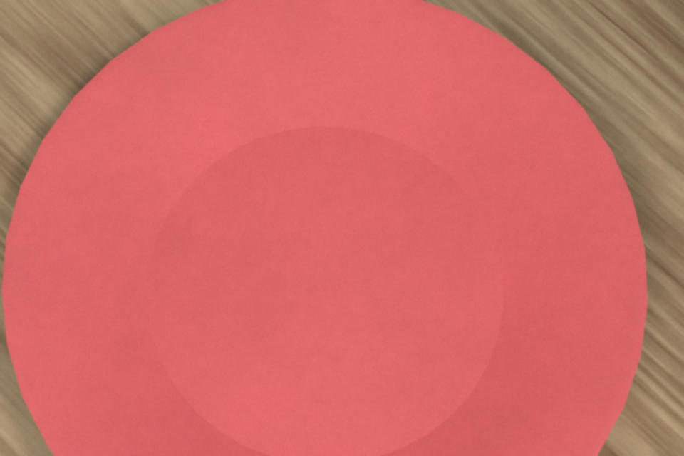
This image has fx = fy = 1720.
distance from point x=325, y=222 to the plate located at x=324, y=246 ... 8 millimetres
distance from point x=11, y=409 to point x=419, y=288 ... 139 millimetres
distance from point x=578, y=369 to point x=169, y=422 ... 132 millimetres
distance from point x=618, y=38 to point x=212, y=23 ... 145 millimetres
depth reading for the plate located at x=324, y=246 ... 576 millimetres
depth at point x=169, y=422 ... 550 millimetres
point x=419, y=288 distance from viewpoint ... 571 millimetres
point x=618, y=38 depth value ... 611 millimetres
